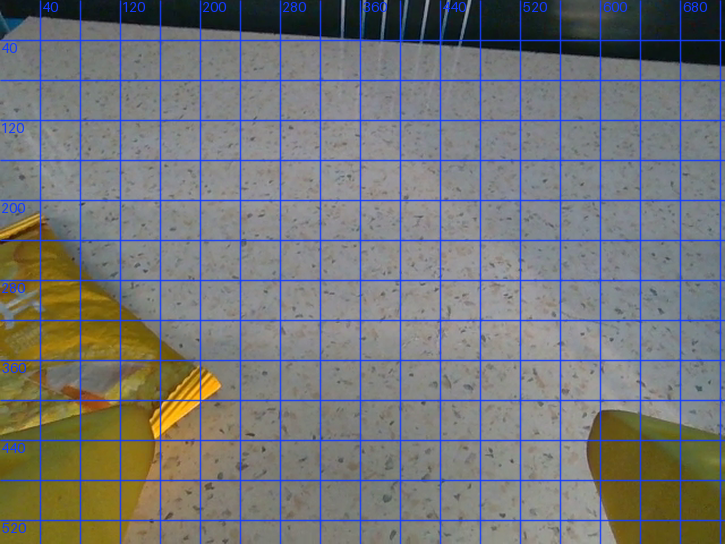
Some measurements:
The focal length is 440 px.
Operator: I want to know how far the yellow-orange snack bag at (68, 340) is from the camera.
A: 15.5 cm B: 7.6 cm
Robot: A
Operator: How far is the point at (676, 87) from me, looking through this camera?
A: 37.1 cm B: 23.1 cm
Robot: A
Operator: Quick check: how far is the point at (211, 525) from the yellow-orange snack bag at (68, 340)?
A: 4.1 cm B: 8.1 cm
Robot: B
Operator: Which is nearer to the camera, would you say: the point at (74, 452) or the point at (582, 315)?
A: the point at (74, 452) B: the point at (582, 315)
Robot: A
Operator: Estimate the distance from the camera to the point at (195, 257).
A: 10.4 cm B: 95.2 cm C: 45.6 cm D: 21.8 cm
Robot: D
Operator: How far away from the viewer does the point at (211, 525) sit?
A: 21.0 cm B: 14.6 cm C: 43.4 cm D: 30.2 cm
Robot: B
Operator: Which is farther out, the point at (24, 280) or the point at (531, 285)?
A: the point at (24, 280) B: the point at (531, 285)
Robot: B
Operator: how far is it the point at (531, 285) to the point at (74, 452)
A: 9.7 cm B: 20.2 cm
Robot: B
